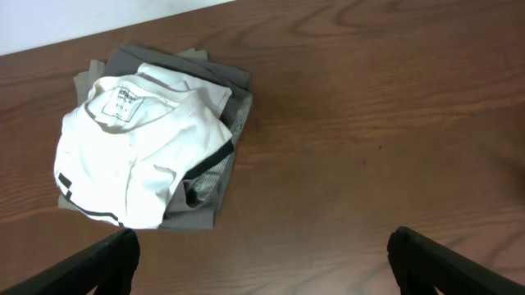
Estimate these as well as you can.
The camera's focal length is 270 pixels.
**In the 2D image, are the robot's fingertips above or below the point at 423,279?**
In the 2D image, the robot's fingertips are above the point at 423,279.

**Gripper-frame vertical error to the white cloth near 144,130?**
Go 5.1 cm down.

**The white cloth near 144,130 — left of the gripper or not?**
yes

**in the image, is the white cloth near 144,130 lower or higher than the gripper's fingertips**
In the image, the white cloth near 144,130 appears higher than the gripper's fingertips.

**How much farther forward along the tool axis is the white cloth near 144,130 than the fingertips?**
Around 22.7 cm forward.

